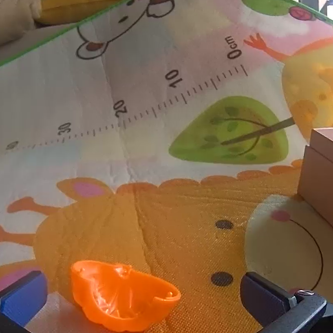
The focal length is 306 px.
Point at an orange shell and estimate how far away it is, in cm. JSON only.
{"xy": [125, 296], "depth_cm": 15.9}
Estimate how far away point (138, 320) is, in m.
0.155
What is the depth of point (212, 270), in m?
0.202
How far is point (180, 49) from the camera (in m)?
0.450
